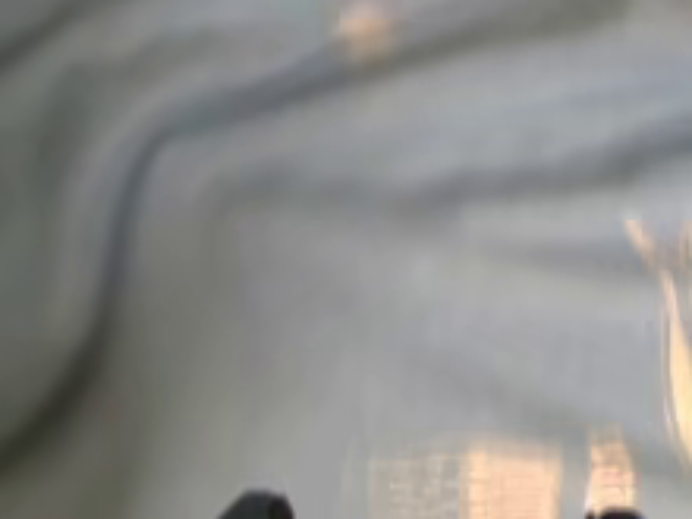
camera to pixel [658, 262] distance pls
I'd say 27.2 cm.

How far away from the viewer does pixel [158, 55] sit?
24.4 cm or so.

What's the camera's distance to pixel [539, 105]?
Looks like 25.9 cm.

